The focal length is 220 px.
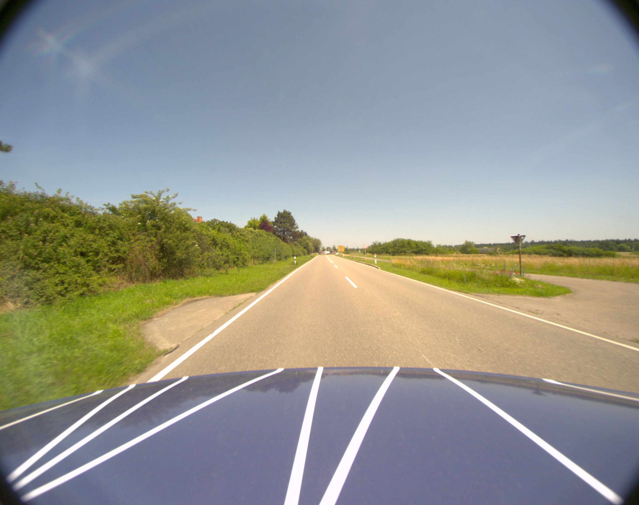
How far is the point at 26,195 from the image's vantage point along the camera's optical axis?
906 centimetres

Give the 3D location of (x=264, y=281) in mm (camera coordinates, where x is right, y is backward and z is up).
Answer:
(-2952, -11914, -1563)

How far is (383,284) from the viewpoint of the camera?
1123cm

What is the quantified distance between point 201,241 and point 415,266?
15906 millimetres

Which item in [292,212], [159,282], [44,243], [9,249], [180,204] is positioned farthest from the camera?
[292,212]

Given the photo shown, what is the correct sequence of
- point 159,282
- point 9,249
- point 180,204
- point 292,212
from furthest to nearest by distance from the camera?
point 292,212
point 180,204
point 159,282
point 9,249

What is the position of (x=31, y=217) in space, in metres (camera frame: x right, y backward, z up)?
(-9.47, -7.46, 1.13)

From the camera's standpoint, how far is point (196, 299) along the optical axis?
318 inches

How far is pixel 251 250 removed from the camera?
25496 mm

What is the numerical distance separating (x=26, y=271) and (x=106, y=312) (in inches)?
128

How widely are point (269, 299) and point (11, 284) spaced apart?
7.18 metres

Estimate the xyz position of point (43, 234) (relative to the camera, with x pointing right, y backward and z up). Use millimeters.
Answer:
(-8749, -7195, 577)

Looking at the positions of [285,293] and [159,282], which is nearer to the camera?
[285,293]

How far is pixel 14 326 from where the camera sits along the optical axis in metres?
5.25

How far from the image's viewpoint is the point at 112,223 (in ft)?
31.2

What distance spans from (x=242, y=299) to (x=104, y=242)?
6478 mm

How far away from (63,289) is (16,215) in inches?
113

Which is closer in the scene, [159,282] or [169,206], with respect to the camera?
[159,282]

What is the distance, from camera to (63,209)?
27.8ft

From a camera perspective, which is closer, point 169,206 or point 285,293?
point 285,293

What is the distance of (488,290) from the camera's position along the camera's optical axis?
9846mm

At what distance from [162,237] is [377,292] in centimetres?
1077

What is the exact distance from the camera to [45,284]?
666cm
